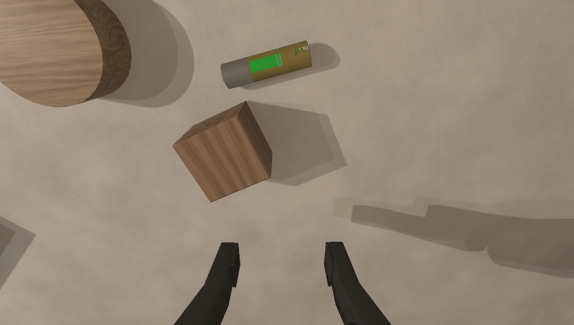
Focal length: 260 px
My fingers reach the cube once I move 2.9cm to the left, 4.8cm up and 2.3cm forward.
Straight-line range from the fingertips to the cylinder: 14.7cm.
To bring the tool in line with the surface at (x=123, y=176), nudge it left.
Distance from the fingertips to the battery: 10.1cm.
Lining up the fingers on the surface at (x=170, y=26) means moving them 6.2cm to the left and 10.9cm up.
